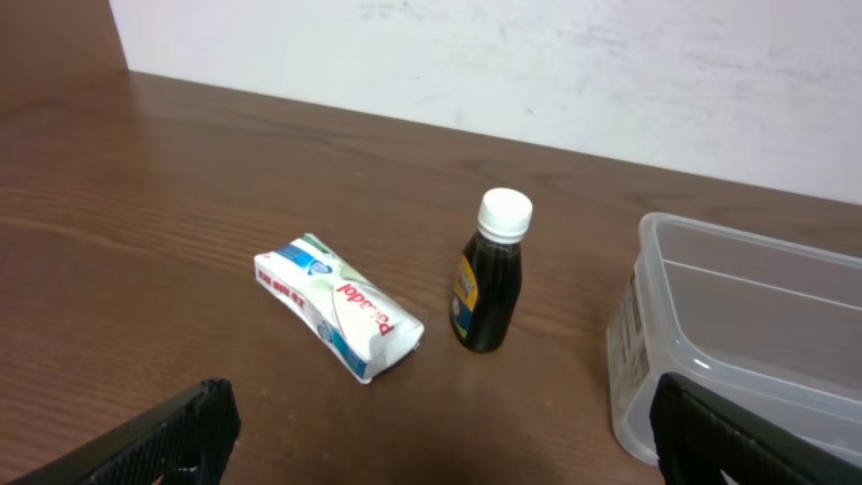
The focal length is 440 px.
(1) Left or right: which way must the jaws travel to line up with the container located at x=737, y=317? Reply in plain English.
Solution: To bring the tool in line with the container located at x=737, y=317, nudge it right.
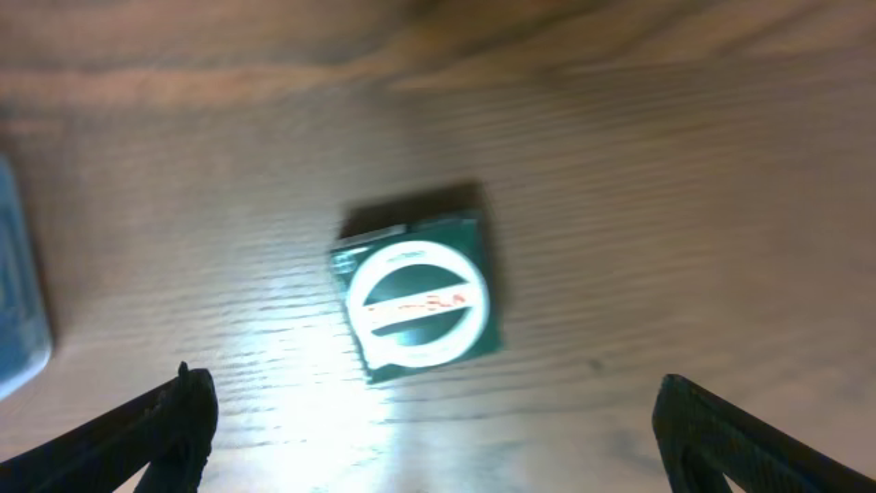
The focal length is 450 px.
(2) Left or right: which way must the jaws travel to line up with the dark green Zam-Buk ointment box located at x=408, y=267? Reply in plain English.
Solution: To bring the tool in line with the dark green Zam-Buk ointment box located at x=408, y=267, nudge it left.
